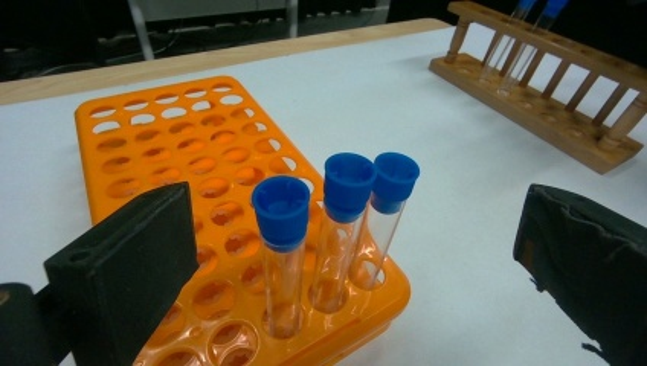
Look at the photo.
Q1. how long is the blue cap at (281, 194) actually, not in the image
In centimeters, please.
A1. I make the blue cap at (281, 194) about 2 cm.

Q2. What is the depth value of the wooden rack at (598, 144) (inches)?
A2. 13 in.

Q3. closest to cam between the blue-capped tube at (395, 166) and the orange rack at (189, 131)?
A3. Closer: the blue-capped tube

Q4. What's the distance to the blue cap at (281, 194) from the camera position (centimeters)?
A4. Looks like 10 cm.

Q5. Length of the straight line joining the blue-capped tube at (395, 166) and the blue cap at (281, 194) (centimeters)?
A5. Best guess: 5 cm.

